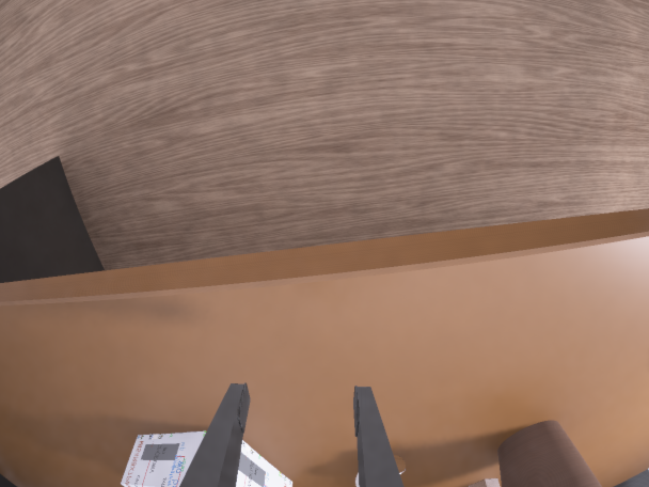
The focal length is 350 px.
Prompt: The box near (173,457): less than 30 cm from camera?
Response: Yes.

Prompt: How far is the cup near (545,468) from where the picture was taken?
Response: The cup near (545,468) sits about 18.5 cm away.

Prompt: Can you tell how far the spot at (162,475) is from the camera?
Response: The spot at (162,475) sits about 19.4 cm away.

